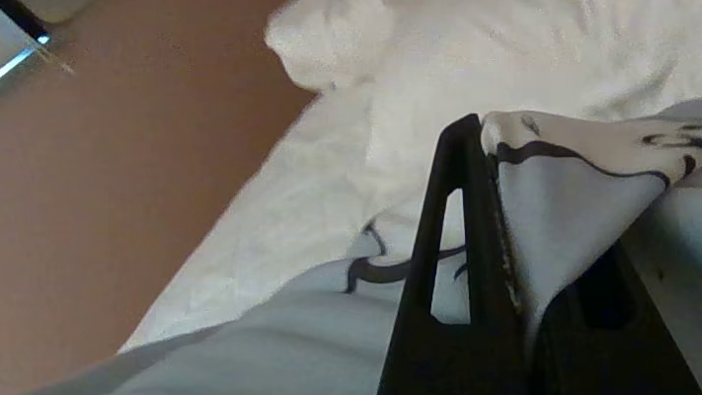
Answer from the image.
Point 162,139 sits 7ft from the camera.
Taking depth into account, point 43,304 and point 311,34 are 4ft apart.
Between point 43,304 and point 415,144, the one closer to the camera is point 415,144.
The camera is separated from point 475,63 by 3ft.
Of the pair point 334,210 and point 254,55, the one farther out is point 254,55.
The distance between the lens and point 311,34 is 5ft.
